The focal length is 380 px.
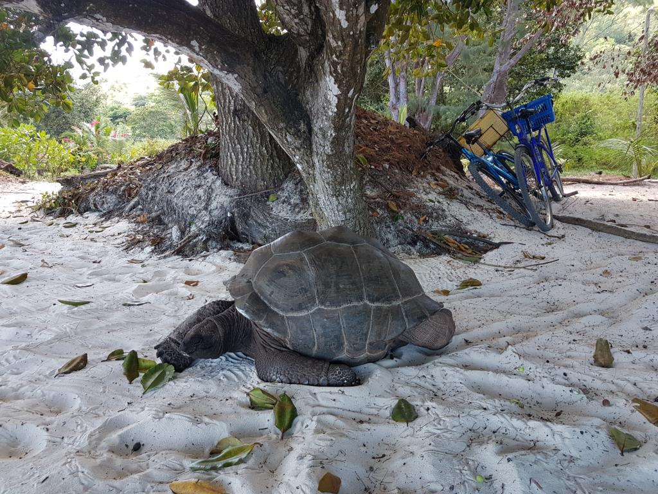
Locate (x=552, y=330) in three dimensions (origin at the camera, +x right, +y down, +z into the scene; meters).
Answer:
(1.55, 0.58, 2.60)

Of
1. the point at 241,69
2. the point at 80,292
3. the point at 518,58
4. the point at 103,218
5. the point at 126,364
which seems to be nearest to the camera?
the point at 126,364

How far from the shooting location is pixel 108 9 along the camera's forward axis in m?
2.37

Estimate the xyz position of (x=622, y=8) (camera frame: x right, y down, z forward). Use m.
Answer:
(20.94, -16.99, 26.89)

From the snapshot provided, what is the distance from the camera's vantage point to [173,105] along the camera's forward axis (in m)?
13.4

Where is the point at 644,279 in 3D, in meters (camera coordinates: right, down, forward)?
(2.75, 0.28, 3.29)

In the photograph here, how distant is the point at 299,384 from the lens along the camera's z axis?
2.17m

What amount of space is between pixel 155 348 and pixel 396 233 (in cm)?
309

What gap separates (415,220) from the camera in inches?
189

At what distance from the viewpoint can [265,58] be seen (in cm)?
339

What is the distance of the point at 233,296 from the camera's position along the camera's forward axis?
2389mm

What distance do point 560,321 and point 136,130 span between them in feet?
121

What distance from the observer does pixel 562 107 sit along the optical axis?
2170 centimetres

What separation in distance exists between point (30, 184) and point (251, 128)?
350 inches

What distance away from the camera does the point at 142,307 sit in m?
3.17

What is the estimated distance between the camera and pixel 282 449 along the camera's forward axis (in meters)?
1.67

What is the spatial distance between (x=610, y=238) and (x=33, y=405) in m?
5.78

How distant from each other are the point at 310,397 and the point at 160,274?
2.53 metres

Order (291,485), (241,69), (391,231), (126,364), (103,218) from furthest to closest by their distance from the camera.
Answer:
(103,218)
(391,231)
(241,69)
(126,364)
(291,485)

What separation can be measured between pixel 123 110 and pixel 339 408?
41.3 m

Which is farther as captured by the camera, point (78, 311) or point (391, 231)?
point (391, 231)

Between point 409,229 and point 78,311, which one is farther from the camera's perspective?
point 409,229

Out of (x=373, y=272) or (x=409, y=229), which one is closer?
(x=373, y=272)
